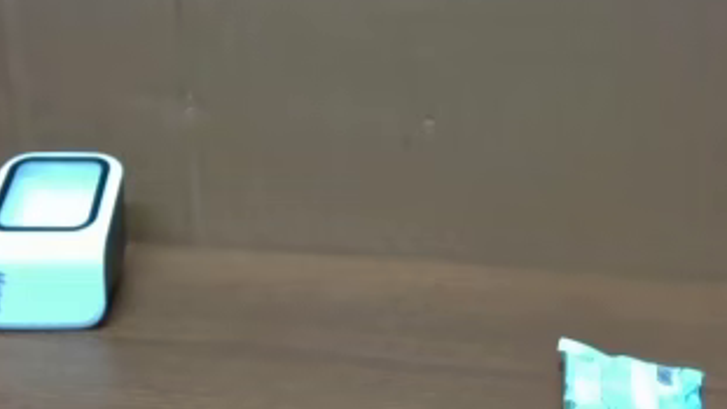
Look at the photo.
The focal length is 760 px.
The camera depth at the surface at (510, 190) is 61.6 centimeters.
The surface at (363, 344) and the surface at (473, 281) sit about 13.5 centimeters from each other.
Measured from the camera, the farther of the surface at (218, 365) and the surface at (150, 139) is the surface at (150, 139).
The surface at (363, 344) sits 50.2 centimeters from the camera.
The photo places the surface at (141, 141) at a depth of 62.9 centimeters.
A string stretched from the surface at (218, 365) to the surface at (510, 190) would measure 27.9 centimeters.
The surface at (473, 281) is at a depth of 59.9 centimeters.
The real-world distance between the surface at (344, 108) and the surface at (150, 139) is approximately 16.3 centimeters.
